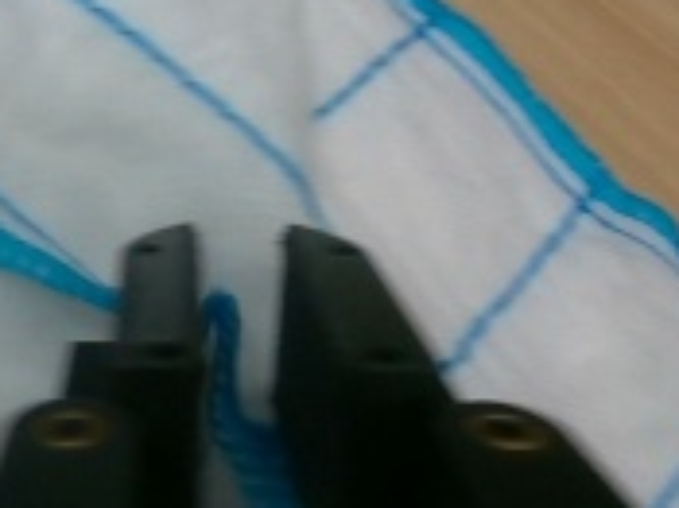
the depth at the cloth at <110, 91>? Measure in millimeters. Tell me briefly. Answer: About 117 mm from the camera.
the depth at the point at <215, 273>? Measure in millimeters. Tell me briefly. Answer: About 112 mm from the camera.
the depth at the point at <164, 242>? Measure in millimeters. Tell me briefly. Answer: About 94 mm from the camera.
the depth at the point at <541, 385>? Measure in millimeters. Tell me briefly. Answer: About 147 mm from the camera.
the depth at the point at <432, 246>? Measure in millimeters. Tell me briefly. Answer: About 152 mm from the camera.
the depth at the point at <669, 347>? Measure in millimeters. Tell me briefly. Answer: About 157 mm from the camera.
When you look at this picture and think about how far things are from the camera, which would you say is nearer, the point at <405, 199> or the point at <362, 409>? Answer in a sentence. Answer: The point at <362, 409> is closer.
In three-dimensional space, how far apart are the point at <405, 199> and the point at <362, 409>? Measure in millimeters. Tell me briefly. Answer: 85 mm or so.
